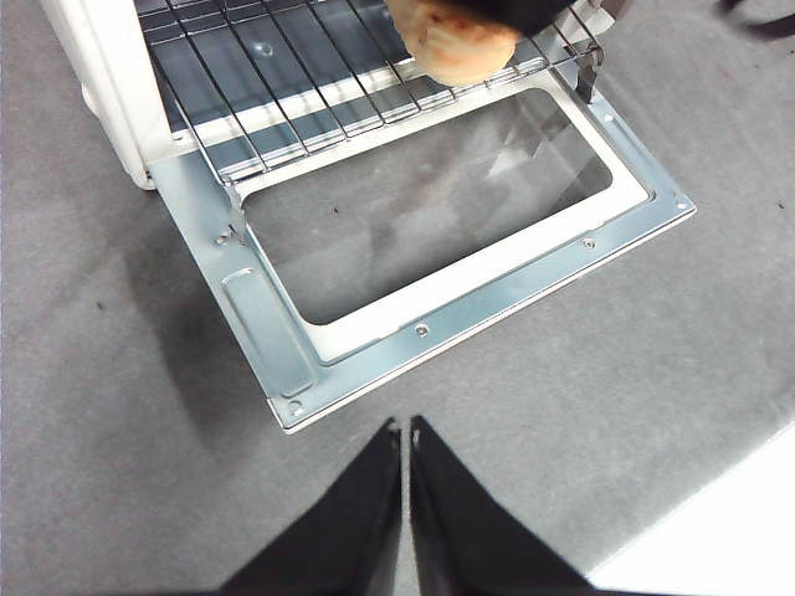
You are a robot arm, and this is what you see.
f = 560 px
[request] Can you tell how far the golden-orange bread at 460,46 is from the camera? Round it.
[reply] 11 inches
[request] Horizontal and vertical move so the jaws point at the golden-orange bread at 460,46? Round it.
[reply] Right 1 inch and up 4 inches
